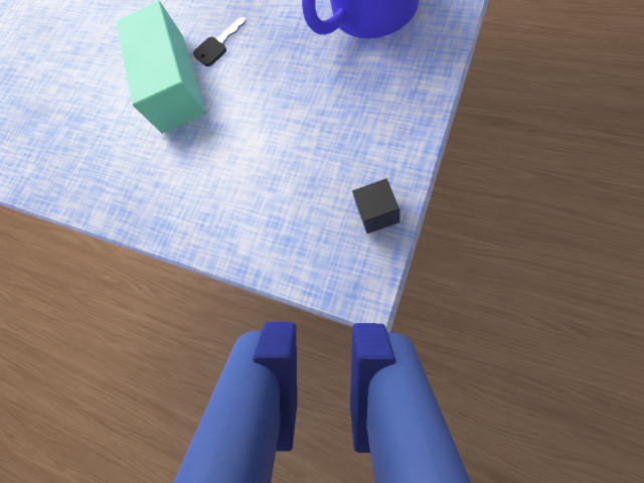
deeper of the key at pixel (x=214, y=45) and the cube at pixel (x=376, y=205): key
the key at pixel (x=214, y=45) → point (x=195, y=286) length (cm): 103.6
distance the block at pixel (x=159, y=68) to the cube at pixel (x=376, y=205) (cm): 21.0
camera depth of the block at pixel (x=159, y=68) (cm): 29.7
